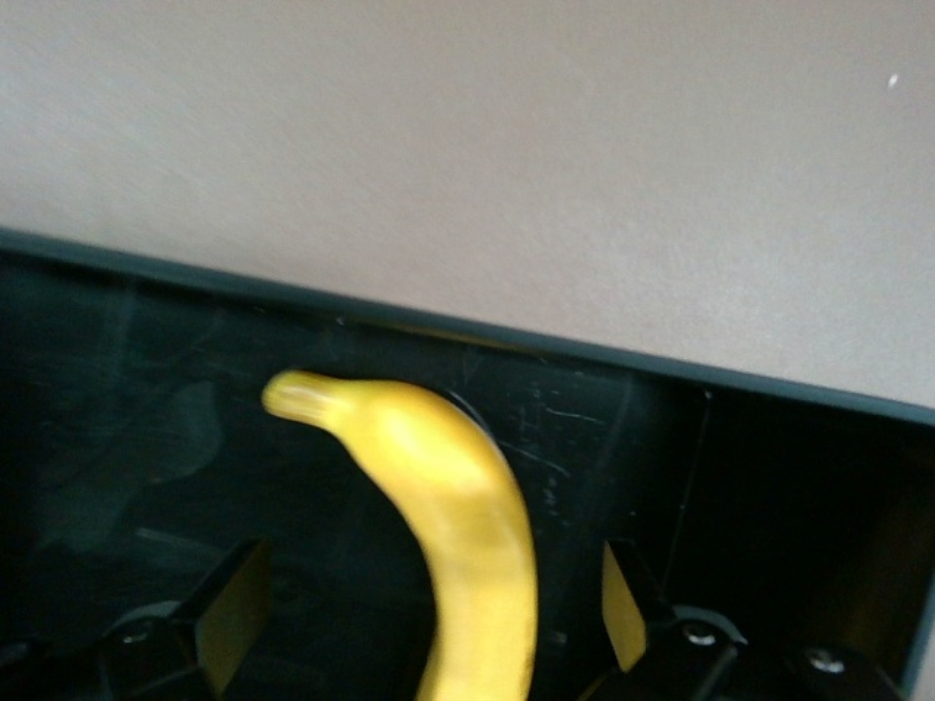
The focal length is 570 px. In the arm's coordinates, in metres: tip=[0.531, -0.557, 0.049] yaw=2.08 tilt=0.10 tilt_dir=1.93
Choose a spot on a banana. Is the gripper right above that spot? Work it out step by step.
Banana: pixel (468, 542)
Spot straight below the gripper: (434, 546)
Error right in the image ≈ 0.011 m
Error up in the image ≈ 0.002 m
Image right, in the arm's axes = (cos(yaw), sin(yaw)) = (cos(2.08), sin(2.08)) = (-0.487, 0.873)
Image up, in the arm's axes = (-sin(yaw), cos(yaw)) = (-0.873, -0.487)
Move = error right × image right + error up × image up = 0.011 × (-0.487, 0.873) + 0.002 × (-0.873, -0.487) = (-0.007, 0.009) m
Goal = tip + move = (0.531, -0.557) + (-0.007, 0.009) = (0.524, -0.548) m
Length of the move = √((-0.007)² + 0.009²) = 0.011 m
Lined up (within 0.02 m)? 0.011 < 0.02, so yes
